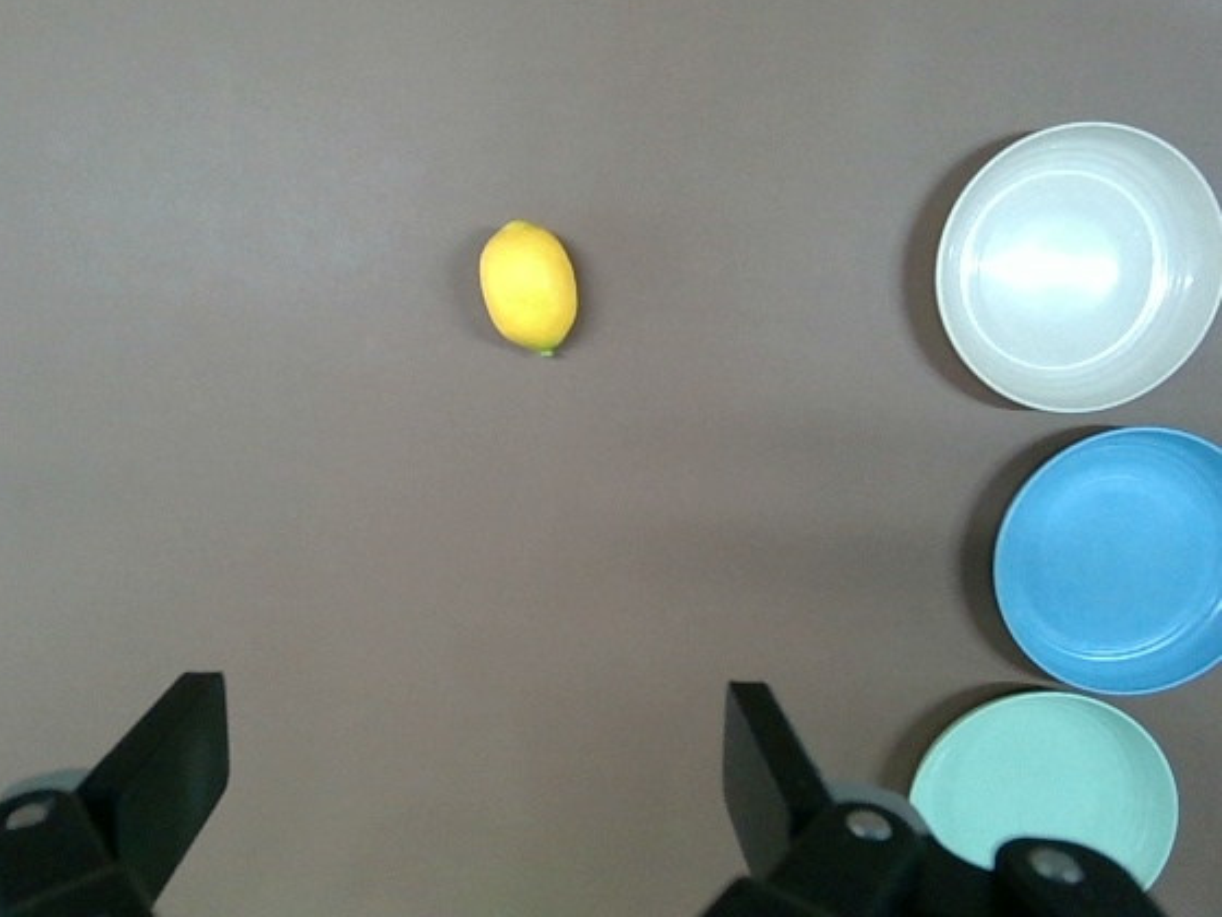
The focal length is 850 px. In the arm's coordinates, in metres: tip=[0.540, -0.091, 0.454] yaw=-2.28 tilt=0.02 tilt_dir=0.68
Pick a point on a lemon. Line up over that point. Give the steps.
Lemon: pixel (526, 267)
Spot straight below the gripper: (529, 434)
Gap right in the image ≈ 0.002 m
Gap up in the image ≈ 0.116 m
Image right, in the arm's axes = (cos(yaw), sin(yaw)) = (cos(-2.28), sin(-2.28)) = (-0.651, -0.759)
Image up, in the arm's axes = (-sin(yaw), cos(yaw)) = (0.759, -0.651)
Move = gap right × image right + gap up × image up = 0.002 × (-0.651, -0.759) + 0.116 × (0.759, -0.651) = (0.087, -0.077) m
Target = tip + move = (0.540, -0.091) + (0.087, -0.077) = (0.627, -0.168) m
Distance to move = √(0.087² + (-0.077)²) = 0.116 m
Already lined up (within 0.02 m)? 0.116 ≥ 0.02, so no
